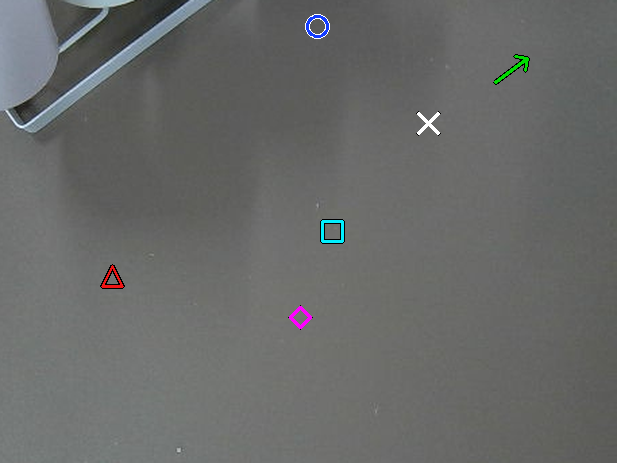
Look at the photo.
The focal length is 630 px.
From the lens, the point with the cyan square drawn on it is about 15 inches away.
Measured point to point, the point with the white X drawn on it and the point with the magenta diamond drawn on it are 5 inches apart.
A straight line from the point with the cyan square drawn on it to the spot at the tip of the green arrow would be 6 inches long.
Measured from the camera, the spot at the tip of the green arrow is 15 inches away.
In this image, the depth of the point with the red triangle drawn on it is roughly 15 inches.
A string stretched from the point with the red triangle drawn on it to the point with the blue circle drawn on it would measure 8 inches.
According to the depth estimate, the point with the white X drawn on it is 15 inches from the camera.
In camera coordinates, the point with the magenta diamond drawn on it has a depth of 15 inches.
